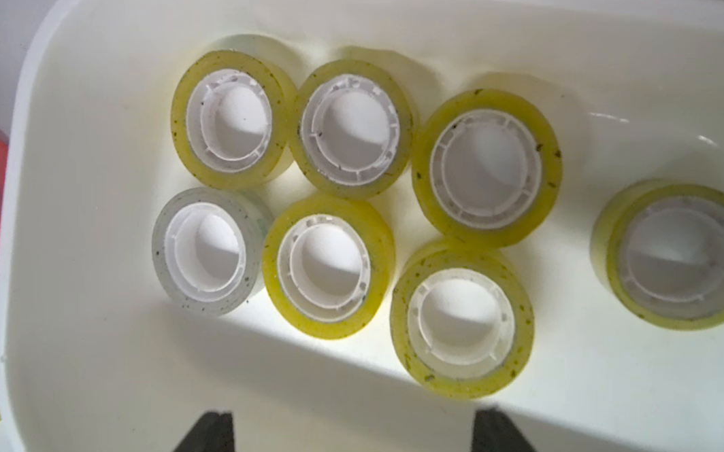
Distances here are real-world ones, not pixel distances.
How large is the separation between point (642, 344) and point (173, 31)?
19.3cm

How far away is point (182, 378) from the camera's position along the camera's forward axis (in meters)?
0.203

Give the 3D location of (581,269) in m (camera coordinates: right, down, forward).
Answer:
(0.078, 0.013, 0.168)

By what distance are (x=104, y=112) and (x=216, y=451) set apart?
118 millimetres

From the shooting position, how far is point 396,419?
0.627 feet

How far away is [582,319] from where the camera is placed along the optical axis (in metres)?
0.170

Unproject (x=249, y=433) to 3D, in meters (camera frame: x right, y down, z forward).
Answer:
(-0.045, 0.077, 0.192)

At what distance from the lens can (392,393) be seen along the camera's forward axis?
0.190 meters

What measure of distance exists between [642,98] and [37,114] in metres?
0.194

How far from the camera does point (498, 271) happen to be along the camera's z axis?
157 mm

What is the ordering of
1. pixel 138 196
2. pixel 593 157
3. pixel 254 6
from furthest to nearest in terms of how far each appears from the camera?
pixel 138 196
pixel 593 157
pixel 254 6

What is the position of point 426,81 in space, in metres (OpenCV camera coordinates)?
(0.024, -0.050, 0.166)

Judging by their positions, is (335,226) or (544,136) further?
(335,226)

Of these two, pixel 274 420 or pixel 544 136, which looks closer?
pixel 544 136

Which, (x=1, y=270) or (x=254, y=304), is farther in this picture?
(x=254, y=304)

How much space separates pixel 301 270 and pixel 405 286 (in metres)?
0.042

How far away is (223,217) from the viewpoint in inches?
6.97

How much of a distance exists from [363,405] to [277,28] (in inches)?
5.56

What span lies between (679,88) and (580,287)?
0.226 ft

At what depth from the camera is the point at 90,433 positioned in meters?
0.163

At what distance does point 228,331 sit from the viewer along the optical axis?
0.202 m

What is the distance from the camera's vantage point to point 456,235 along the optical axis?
6.25 inches

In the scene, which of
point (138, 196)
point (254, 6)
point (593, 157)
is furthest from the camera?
point (138, 196)
